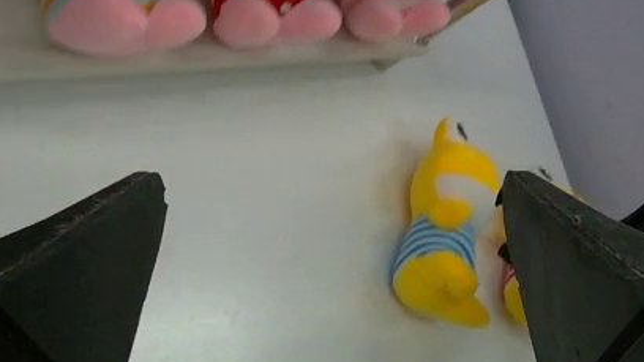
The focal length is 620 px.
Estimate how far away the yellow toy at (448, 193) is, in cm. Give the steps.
True span ≈ 19.9 cm
Endpoints: (438, 318), (454, 122)
Span in the image = √((454 - 438)² + (318 - 122)²) = 197 px
Depth = focal length × true span / span in the image = 620 × 19.9 / 197 = 62.6 cm
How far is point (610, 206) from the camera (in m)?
0.895
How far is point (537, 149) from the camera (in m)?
0.875
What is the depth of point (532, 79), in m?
0.952
